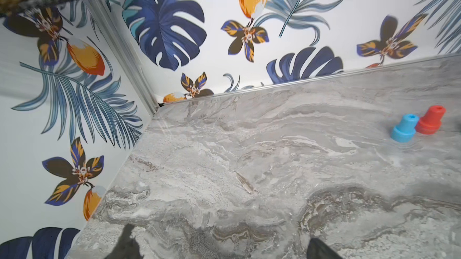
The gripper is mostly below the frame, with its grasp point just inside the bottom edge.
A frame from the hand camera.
Robot self-check: advance 3.4 inches in gripper direction; still short of the blue stamp at x=404, y=128? (Y/N)

Y

Give the horizontal offset in the image from the fingertips to the red stamp at x=430, y=120.

12.7 inches to the right

Question for the scene: gripper goes 10 inches ahead in its facing direction — is the red stamp at x=430, y=120 still beyond it? (Y/N)

N

How far do the fingertips need to slide left or right to match up with the blue stamp at x=404, y=128?

11.2 inches to the right

